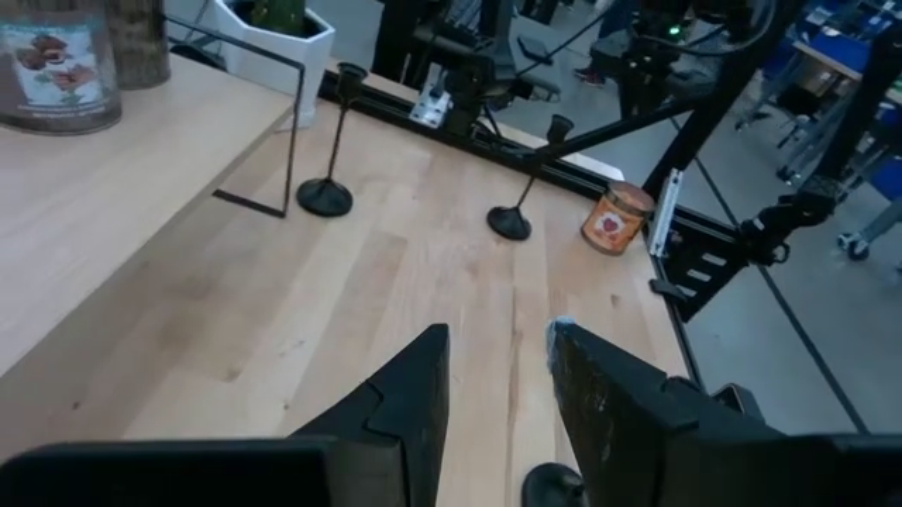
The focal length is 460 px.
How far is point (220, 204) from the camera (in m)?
0.504
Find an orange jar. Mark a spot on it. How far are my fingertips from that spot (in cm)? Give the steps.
Where the fingertips would meet: at (496, 338), depth ≈ 11.0 cm
Orange jar: at (625, 209), depth ≈ 66.1 cm
Ahead = object depth - fingertip depth = 66.1 - 11.0 = 55.1 cm
Right of the fingertips ≈ 23.7 cm
Down from the fingertips ≈ -9.1 cm
Straight-line distance = sqrt(ahead^2 + right^2 + down^2) = sqrt(55.1^2 + 23.7^2 + (-9.1)^2) = 60.7 cm
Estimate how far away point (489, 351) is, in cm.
47.9
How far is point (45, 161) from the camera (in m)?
0.274
